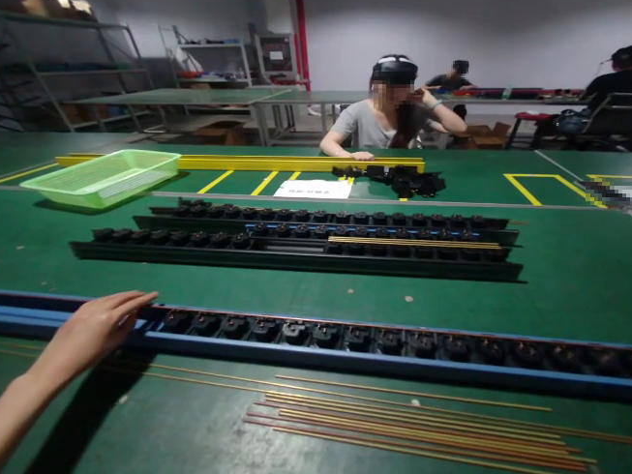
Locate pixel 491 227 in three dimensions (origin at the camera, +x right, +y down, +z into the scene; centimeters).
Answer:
(36.2, -2.3, 59.2)

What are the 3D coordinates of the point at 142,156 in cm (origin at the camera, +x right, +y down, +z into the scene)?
(-57.0, -36.0, 102.6)

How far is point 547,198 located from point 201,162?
103.8 cm

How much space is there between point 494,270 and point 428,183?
1.333 feet

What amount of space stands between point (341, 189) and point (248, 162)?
0.333 metres

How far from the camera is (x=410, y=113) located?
3.657ft

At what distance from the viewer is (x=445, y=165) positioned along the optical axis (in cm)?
94.5

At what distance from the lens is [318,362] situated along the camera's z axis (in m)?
0.424

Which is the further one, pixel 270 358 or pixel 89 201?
pixel 89 201

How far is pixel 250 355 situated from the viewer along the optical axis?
45.2 cm

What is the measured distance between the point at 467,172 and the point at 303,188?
0.526 m

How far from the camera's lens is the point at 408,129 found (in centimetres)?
115.9

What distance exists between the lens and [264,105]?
2517 millimetres

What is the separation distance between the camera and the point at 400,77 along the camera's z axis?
2.888 ft

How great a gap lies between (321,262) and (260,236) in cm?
15.7

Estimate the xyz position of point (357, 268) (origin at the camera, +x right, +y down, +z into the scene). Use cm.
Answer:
(7.6, 7.0, 55.0)

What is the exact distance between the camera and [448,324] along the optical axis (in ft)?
1.580

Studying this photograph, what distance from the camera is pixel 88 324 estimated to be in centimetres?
42.6

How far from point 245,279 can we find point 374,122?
3.214 ft
